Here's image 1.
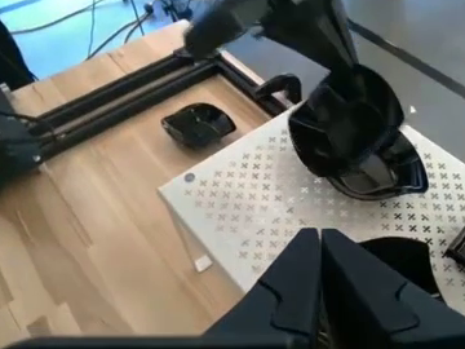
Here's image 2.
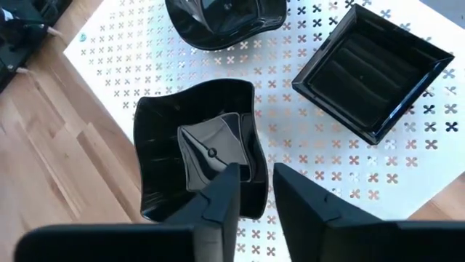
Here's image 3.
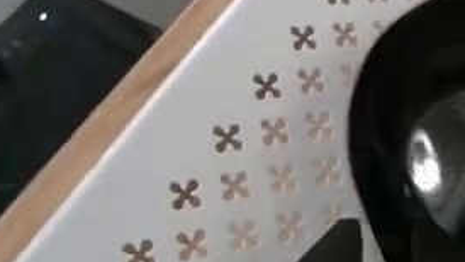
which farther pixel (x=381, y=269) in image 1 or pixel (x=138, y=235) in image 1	pixel (x=138, y=235) in image 1
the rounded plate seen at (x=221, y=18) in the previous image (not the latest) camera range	0.6 feet
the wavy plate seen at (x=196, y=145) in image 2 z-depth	0.6 feet
